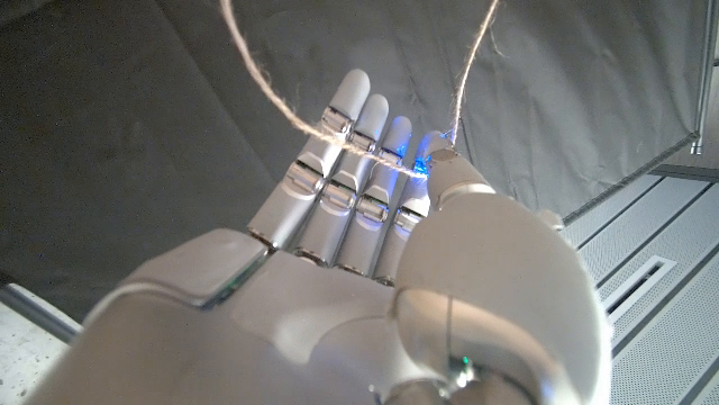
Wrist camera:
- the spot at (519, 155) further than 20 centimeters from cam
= Yes.
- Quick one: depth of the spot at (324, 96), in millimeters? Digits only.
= 417
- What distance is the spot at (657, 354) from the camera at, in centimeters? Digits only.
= 110.8
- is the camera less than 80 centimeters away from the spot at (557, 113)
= Yes.
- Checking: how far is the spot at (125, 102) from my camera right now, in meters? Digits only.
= 0.340
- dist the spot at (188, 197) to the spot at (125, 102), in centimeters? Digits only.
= 13.7
